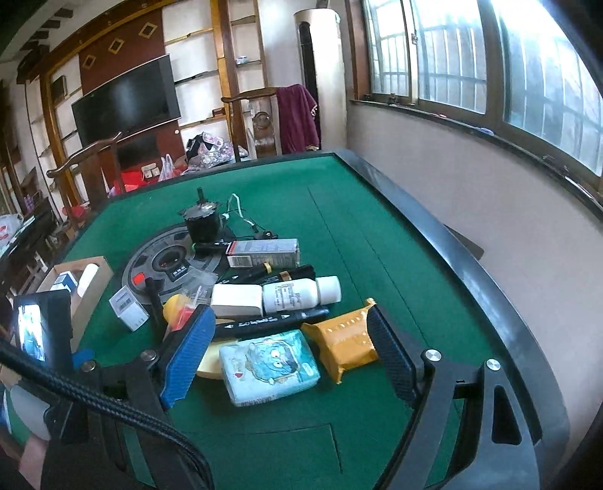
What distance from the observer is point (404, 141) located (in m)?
1.201

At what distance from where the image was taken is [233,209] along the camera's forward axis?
0.451m

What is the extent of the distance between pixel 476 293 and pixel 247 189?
488 millimetres

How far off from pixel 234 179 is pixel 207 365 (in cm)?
50.4

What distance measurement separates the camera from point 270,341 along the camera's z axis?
190mm

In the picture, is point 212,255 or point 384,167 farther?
point 384,167

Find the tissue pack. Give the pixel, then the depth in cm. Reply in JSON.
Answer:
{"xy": [270, 368], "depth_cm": 16.9}

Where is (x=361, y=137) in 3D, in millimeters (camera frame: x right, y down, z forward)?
(583, -900, 1681)

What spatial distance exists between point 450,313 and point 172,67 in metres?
2.422

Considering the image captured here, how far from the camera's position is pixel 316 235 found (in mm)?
353

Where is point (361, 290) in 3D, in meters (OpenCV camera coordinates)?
(0.084, 0.049, 0.258)

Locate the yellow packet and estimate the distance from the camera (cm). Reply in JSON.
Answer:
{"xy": [345, 341], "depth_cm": 18.2}

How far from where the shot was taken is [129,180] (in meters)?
1.860

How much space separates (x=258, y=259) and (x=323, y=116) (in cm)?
170.6

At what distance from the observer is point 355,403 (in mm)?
159

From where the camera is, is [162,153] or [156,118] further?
[162,153]

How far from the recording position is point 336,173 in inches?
21.50

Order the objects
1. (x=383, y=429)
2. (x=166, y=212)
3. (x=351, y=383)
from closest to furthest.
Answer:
(x=383, y=429), (x=351, y=383), (x=166, y=212)

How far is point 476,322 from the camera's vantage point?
191 millimetres
